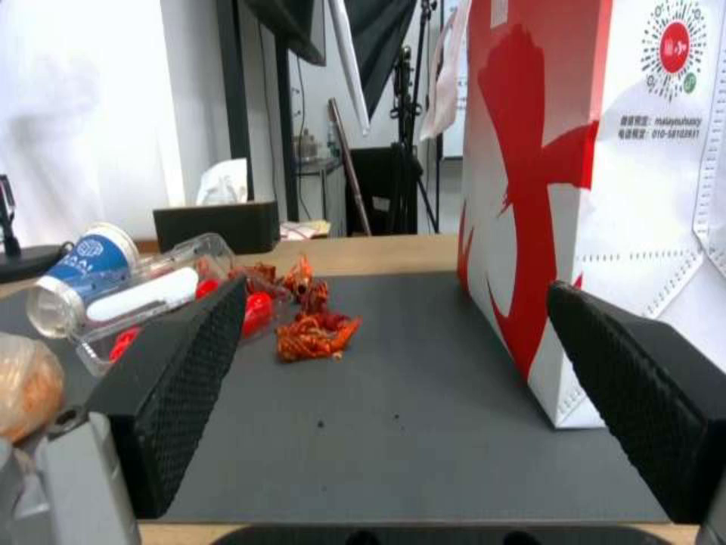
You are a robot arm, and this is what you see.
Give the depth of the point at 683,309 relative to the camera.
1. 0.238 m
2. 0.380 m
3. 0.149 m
1
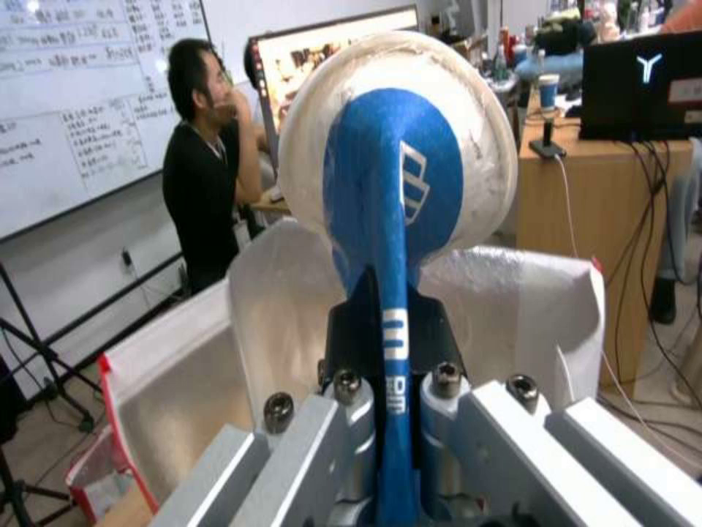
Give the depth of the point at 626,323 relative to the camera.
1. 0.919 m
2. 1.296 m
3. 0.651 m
2
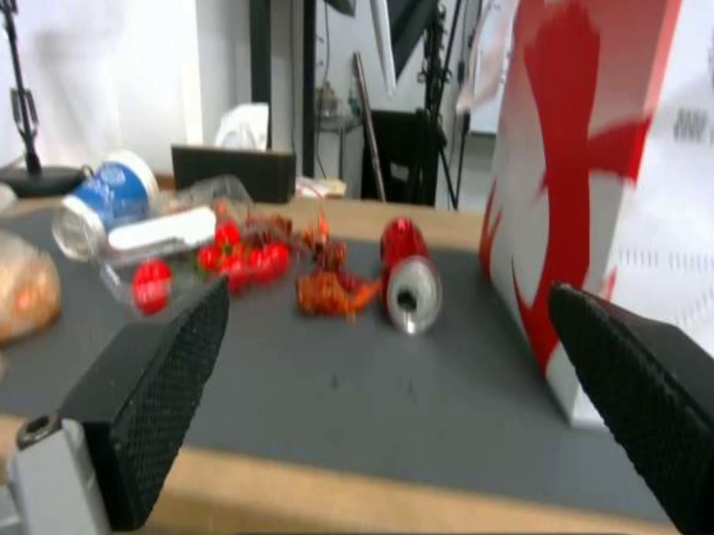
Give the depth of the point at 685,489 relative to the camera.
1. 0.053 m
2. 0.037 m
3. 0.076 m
3
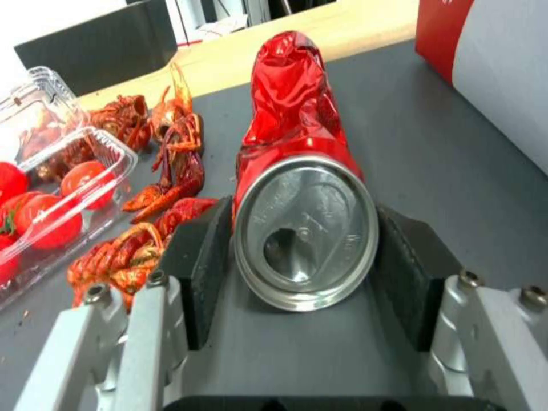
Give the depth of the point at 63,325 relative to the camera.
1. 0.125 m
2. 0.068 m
2
